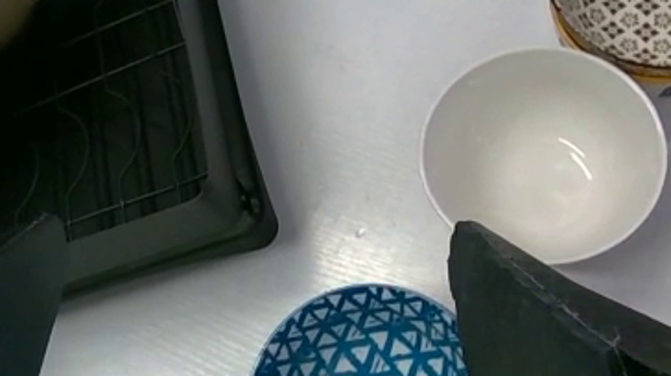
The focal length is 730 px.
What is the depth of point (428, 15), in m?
0.47
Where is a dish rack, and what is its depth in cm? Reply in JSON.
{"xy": [105, 126], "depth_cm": 48.8}
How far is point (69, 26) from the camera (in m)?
0.53
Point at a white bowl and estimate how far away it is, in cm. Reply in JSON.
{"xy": [544, 141], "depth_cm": 40.4}
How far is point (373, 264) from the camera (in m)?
0.42
